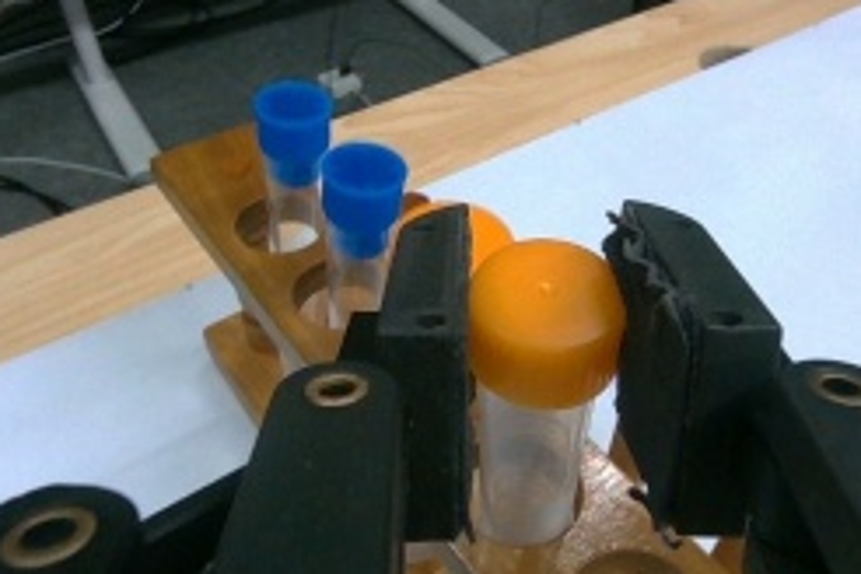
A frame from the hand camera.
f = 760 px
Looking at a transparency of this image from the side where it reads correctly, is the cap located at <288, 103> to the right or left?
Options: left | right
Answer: left
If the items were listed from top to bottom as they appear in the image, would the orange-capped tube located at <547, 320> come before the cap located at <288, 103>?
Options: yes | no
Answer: no
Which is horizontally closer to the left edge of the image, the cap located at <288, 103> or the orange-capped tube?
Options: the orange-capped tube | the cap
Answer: the cap
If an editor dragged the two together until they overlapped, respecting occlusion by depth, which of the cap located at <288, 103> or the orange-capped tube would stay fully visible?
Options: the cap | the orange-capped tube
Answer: the orange-capped tube
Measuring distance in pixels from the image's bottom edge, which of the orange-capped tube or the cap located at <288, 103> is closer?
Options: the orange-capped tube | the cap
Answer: the orange-capped tube
